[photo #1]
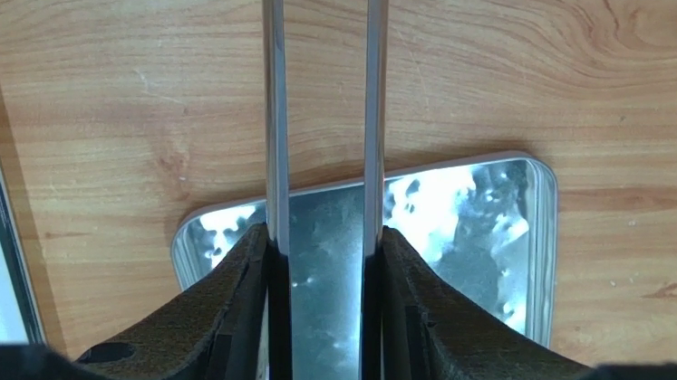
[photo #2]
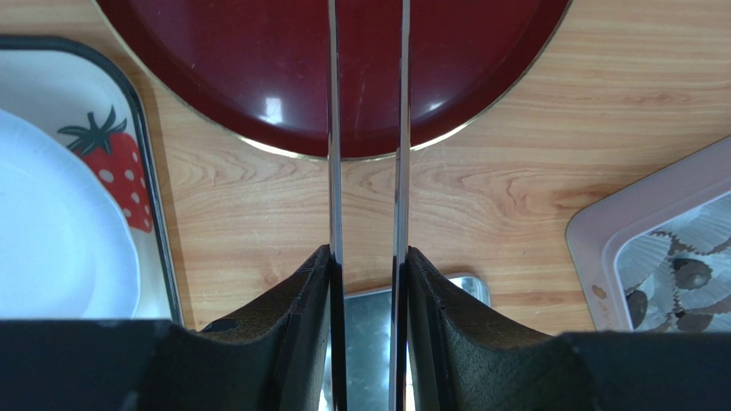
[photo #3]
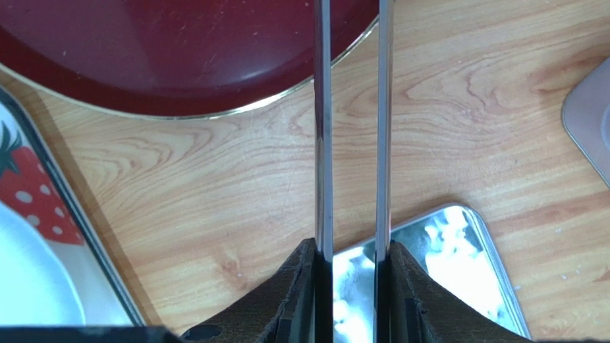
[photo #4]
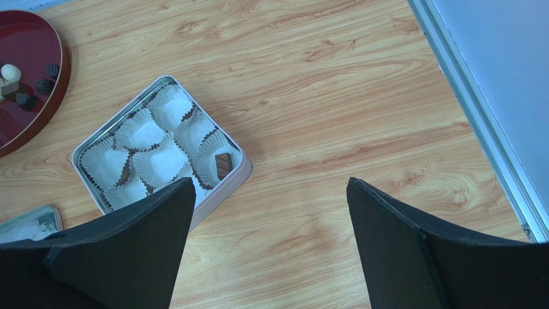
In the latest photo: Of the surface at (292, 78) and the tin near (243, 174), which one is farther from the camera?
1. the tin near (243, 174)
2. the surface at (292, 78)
2. the surface at (292, 78)

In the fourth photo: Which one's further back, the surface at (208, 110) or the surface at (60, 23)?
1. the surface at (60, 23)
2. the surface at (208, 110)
1. the surface at (60, 23)

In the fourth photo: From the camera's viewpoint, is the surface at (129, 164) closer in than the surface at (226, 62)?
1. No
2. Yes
2. Yes

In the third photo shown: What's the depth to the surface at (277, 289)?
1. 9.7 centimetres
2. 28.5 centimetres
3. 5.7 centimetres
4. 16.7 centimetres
1. 9.7 centimetres

